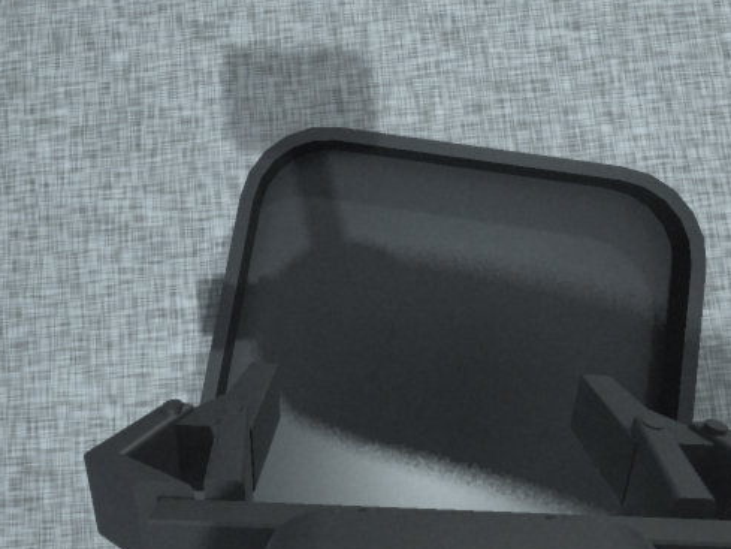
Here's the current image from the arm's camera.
For this image, determine the depth of the tray at (452, 317).
about 214 millimeters
Estimate the distance between the camera and the surface at (233, 347).
about 217 millimeters
If I'm looking through this camera, how far away is the surface at (600, 252)?
about 214 millimeters
What is the depth value of the surface at (47, 66)?
about 240 millimeters
In this picture, how far from the camera is the surface at (532, 446)?
about 206 millimeters
What is the Euclidean distance between the surface at (51, 90) and the tray at (452, 317)?
about 240 millimeters
Distance, the surface at (233, 347) to the surface at (44, 270)?
about 107 millimeters
